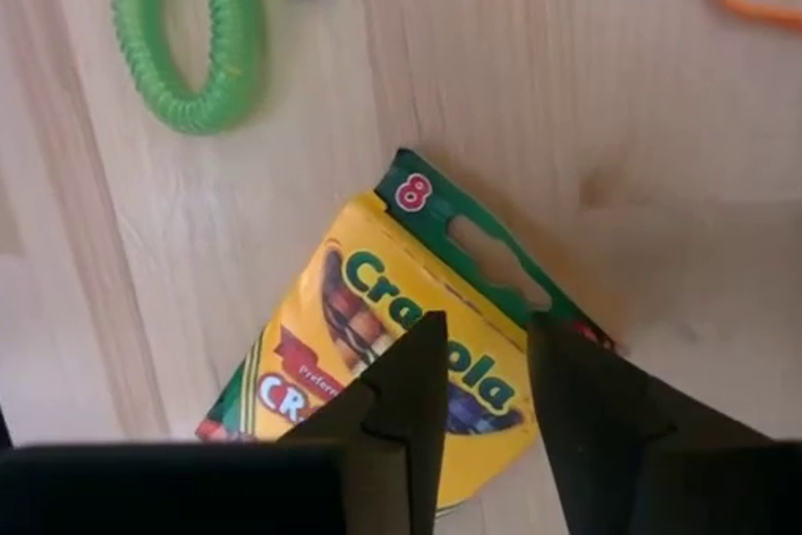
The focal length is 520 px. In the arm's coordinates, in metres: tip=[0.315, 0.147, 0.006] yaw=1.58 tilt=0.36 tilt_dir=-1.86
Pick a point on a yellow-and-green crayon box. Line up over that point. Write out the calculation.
Yellow-and-green crayon box: at (356, 317)
Going straight down, the gripper lands at: (501, 325)
Offset right in the image ~ -0.036 m
Offset up in the image ~ -0.003 m
Image right, in the arm's axes = (cos(yaw), sin(yaw)) = (cos(1.58), sin(1.58)) = (-0.009, 1.000)
Image up, in the arm's axes = (-sin(yaw), cos(yaw)) = (-1.000, -0.009)
Move = offset right * image right + offset up * image up = -0.036 * (-0.009, 1.000) + (-0.003) * (-1.000, -0.009) = (0.003, -0.036) m
Target = tip + move = (0.315, 0.147) + (0.003, -0.036) = (0.318, 0.111) m
Distance to move = sqrt(0.003**2 + (-0.036)**2) = 0.036 m
Lined up already (within 0.02 m)? 0.036 >= 0.02, so no
